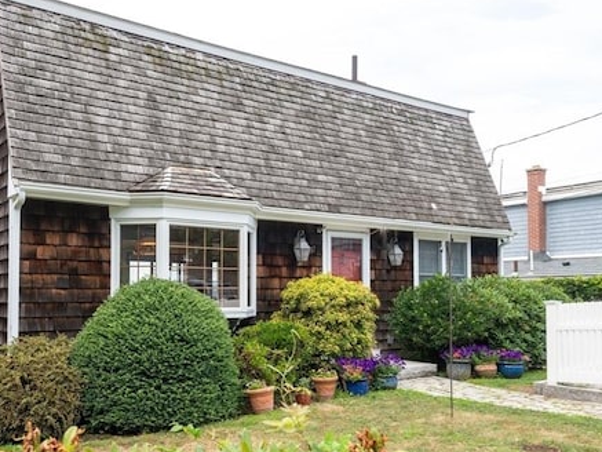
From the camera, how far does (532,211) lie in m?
21.7

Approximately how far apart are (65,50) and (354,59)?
27.8ft

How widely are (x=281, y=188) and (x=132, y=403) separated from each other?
15.9 feet

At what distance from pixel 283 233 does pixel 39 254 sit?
13.4ft

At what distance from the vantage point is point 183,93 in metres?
9.73

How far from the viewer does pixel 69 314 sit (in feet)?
25.2

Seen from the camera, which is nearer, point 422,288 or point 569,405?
point 569,405

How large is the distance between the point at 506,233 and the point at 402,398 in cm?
650

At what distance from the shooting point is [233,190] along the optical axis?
8744 millimetres

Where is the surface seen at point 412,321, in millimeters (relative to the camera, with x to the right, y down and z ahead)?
(2028, 1754, 10952)

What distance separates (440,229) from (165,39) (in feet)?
20.8

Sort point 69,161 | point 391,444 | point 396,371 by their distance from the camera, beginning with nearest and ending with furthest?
point 391,444 < point 69,161 < point 396,371

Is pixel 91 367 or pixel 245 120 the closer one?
pixel 91 367

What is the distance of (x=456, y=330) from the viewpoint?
35.0 ft

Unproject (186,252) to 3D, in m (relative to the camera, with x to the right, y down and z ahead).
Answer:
(-1.63, 0.38, 8.34)

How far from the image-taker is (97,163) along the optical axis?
7.97 meters

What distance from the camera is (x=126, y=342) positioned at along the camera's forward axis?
634cm

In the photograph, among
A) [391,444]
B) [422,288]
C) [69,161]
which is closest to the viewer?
[391,444]

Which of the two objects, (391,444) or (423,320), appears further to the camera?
(423,320)

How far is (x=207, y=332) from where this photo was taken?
675 centimetres

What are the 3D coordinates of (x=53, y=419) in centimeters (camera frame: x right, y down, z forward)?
(-251, 196, 576)

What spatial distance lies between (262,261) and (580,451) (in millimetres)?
5498

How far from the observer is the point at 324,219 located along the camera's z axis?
34.0ft
